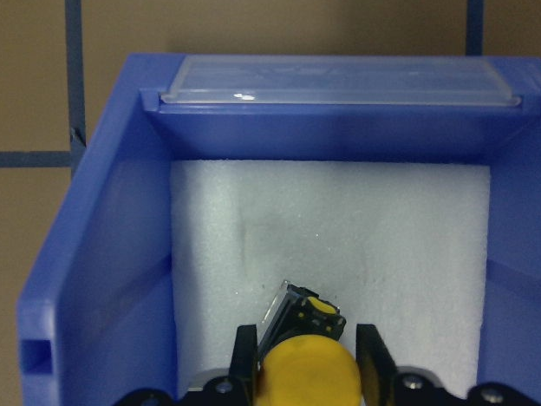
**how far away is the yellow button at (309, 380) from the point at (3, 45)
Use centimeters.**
approx. 28.2cm

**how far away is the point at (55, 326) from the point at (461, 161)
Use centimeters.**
approx. 21.7cm

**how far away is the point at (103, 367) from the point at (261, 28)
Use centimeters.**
approx. 21.8cm

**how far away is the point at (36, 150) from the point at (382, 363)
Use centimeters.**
approx. 25.5cm

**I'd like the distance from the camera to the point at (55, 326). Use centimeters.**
approx. 13.2cm

